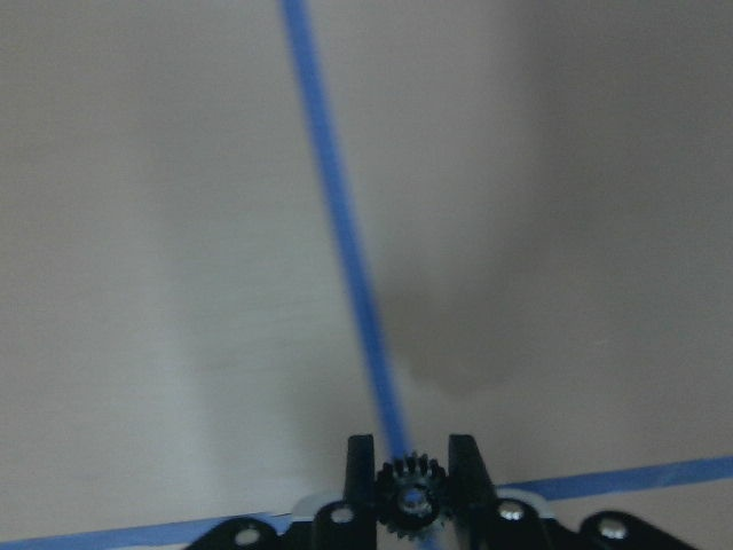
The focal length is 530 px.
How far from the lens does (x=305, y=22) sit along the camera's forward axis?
0.687 feet

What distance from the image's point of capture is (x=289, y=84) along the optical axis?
0.697ft

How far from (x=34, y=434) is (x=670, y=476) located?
276 millimetres

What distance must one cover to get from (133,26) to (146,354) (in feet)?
0.45

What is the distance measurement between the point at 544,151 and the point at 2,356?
247 mm

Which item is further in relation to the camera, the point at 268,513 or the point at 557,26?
the point at 268,513

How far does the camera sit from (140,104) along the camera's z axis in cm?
21.7

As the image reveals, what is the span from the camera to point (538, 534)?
106mm

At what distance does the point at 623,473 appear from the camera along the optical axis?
222 millimetres

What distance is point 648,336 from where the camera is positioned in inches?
8.44

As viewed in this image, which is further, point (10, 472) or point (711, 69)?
point (10, 472)

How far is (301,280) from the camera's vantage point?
0.726 ft

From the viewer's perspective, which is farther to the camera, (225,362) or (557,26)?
(225,362)

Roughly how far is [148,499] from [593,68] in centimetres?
26.0

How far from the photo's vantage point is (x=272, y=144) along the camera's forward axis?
0.22 m

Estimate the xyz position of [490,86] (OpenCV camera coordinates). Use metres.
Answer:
(0.047, -0.074, 0.207)

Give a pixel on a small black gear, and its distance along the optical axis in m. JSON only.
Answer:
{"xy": [403, 502], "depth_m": 0.146}

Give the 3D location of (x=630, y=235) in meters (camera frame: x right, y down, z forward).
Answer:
(0.103, -0.017, 0.210)
